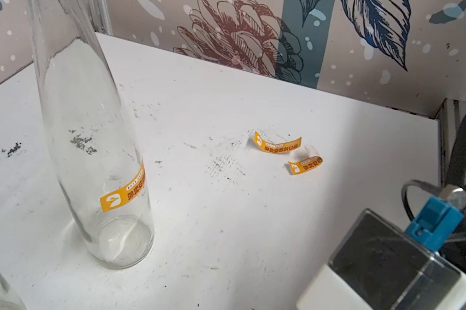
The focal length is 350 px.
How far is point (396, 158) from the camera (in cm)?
49.8
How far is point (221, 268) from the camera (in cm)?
38.0
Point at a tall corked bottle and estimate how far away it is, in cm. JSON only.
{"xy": [96, 156], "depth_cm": 27.2}
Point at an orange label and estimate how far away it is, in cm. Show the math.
Position in the image: (123, 195)
Edges: (102, 210), (144, 176)
Apparent size = √((144 − 102)² + (210 − 176)²) = 54 px
Actual size ≈ 4.6 cm
Distance = focal length × actual size ÷ apparent size = 350 × 4.6 ÷ 54 = 29.8 cm
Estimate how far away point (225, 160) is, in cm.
49.1
